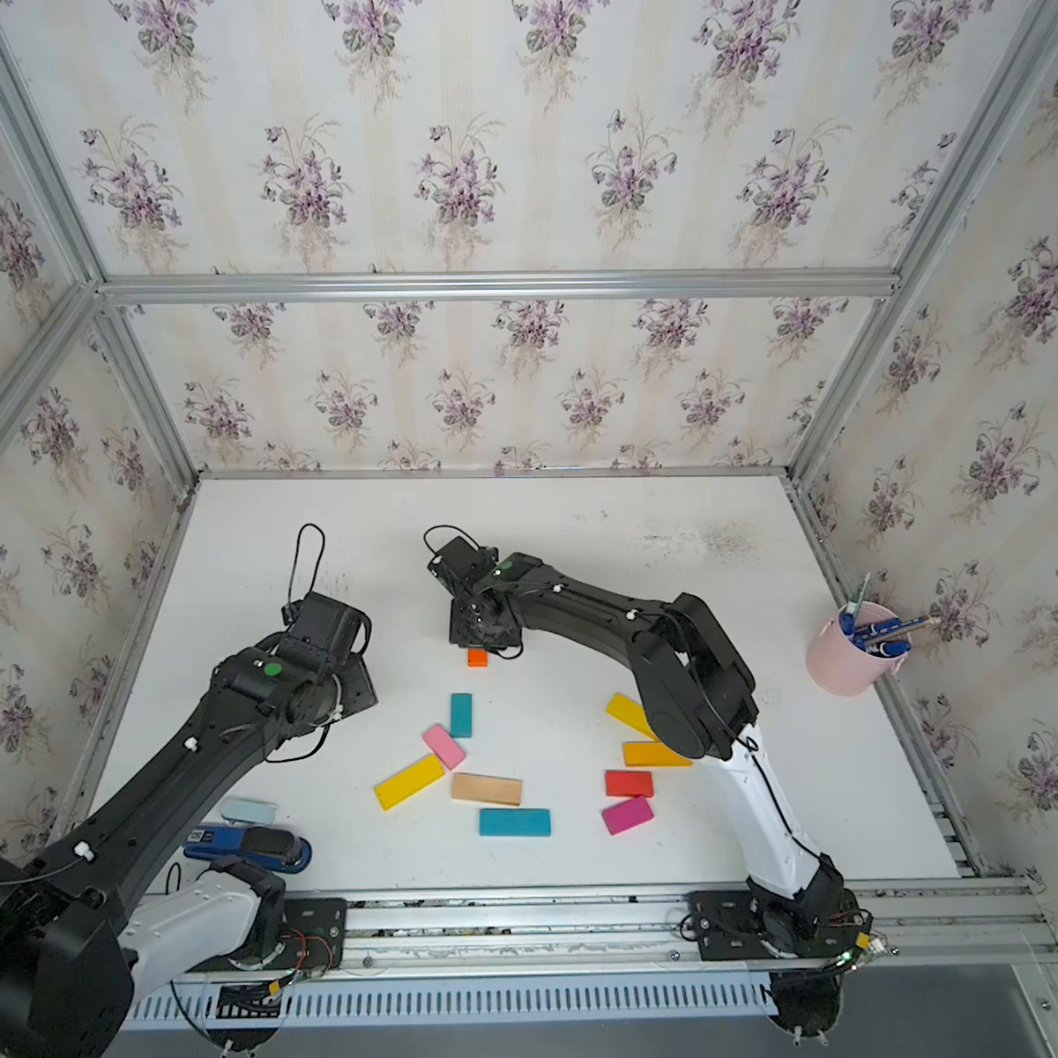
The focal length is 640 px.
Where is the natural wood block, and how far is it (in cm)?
(475, 788), 85.6 cm
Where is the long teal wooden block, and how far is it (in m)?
(491, 822), 0.824 m
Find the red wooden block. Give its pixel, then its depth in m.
(637, 782), 0.855 m
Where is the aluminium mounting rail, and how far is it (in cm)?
(298, 931), 73.7 cm
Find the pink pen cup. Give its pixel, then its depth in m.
(836, 665), 0.893 m
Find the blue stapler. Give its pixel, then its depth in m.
(291, 853), 0.799 m
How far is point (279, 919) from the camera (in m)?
0.676
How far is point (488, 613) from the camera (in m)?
0.741
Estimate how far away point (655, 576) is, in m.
1.100
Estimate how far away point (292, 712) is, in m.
0.562
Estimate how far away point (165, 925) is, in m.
0.516
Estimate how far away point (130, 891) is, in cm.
42.4
